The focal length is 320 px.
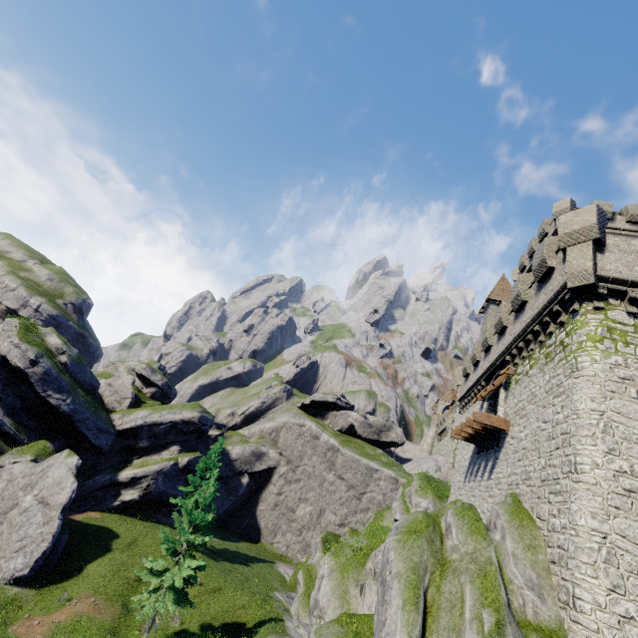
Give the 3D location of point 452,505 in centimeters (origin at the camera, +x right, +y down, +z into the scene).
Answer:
(578, 812, 1386)

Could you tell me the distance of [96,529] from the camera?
30562mm

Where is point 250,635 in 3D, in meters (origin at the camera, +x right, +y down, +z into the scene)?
(-5.08, 23.55, 23.73)

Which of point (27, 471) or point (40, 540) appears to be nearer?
point (40, 540)

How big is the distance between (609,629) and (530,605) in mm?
1840

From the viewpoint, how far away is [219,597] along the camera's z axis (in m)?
27.3

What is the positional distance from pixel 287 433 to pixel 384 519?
20.7m

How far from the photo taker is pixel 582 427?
1074 cm

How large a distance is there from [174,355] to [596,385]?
82.6 meters

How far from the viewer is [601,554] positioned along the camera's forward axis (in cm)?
897

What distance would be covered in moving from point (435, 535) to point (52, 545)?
30.2 metres

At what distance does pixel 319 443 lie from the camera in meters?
48.4

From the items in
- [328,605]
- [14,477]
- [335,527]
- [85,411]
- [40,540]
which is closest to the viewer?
[328,605]

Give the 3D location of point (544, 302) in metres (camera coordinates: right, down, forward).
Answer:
(10.71, -0.78, 15.12)

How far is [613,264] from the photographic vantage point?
1268 cm

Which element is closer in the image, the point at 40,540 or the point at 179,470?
the point at 40,540

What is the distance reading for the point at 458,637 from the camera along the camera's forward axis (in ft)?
26.0

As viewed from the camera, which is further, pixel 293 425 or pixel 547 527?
pixel 293 425

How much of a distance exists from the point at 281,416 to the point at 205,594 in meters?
29.9

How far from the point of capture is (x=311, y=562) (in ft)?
111

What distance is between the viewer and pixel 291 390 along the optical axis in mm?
70438

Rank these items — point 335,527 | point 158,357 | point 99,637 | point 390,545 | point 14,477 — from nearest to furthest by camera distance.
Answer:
1. point 390,545
2. point 99,637
3. point 14,477
4. point 335,527
5. point 158,357

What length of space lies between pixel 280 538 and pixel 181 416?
21.9 metres
